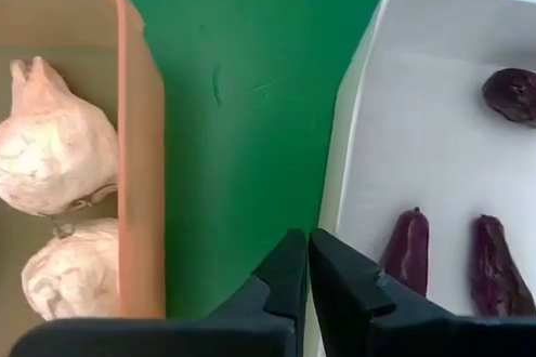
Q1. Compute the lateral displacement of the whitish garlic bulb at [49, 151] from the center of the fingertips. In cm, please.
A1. left: 8.4cm

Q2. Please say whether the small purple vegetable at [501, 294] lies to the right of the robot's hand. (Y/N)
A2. Y

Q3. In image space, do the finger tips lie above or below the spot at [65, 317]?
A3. above

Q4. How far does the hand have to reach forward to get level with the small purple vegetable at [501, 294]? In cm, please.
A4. 2.5cm

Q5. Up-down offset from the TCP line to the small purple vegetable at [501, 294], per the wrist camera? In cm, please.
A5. down: 3.6cm

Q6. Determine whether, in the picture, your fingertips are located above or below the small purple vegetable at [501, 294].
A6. above

